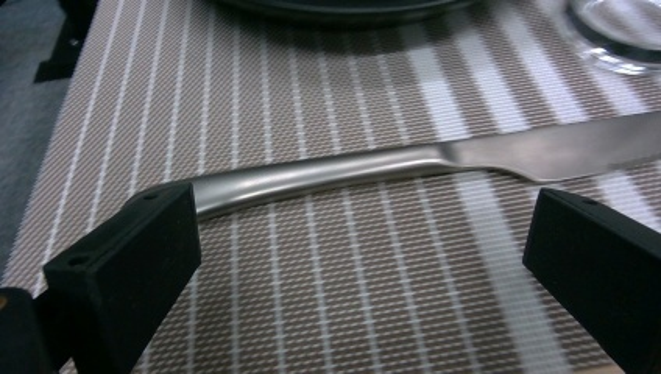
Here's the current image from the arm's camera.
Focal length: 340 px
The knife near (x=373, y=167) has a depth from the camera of 11.4 centimeters.
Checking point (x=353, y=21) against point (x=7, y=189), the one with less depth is point (x=353, y=21).
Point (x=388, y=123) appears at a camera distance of 12.9 centimeters.
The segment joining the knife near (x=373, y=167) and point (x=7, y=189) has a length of 77.7 centimeters.
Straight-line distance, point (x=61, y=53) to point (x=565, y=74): 99.4 centimeters.
